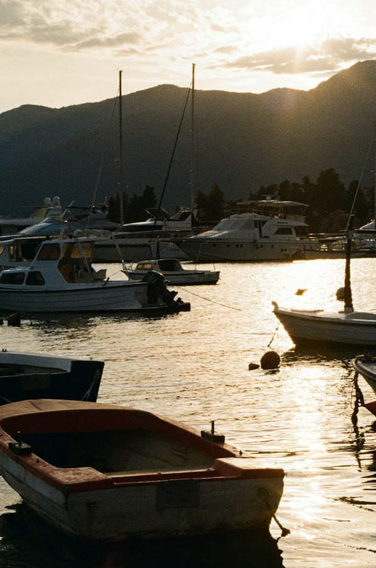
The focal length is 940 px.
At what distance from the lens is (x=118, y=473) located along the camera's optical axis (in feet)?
35.8

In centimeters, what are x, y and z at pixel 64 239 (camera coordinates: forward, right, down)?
(4239, -552, -197)

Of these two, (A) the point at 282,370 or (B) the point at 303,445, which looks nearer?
(B) the point at 303,445

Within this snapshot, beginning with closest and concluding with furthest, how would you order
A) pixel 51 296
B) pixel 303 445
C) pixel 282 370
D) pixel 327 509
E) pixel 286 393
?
pixel 327 509, pixel 303 445, pixel 286 393, pixel 282 370, pixel 51 296

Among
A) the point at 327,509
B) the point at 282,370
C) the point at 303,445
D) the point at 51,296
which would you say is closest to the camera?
the point at 327,509

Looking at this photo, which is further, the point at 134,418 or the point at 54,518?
the point at 134,418

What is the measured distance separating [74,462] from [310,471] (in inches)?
141

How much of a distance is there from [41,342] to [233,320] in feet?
35.0

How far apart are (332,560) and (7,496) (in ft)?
15.7

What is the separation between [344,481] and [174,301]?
1201 inches

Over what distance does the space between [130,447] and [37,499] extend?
7.17 ft

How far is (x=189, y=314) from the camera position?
42766 millimetres

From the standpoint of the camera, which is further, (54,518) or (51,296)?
(51,296)

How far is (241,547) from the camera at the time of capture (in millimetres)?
9470

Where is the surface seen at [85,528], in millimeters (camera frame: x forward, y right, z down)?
(9067, -991, 2362)

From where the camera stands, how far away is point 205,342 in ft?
105

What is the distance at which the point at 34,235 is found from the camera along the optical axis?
56884 millimetres

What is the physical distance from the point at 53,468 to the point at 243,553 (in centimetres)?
215

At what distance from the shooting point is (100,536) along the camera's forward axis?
9.10 m

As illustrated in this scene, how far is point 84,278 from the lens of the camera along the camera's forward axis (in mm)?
42605

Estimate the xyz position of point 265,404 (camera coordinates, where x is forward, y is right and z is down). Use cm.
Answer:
(1959, 161, 252)

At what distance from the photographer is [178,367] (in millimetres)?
25518

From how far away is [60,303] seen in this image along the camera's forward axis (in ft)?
133
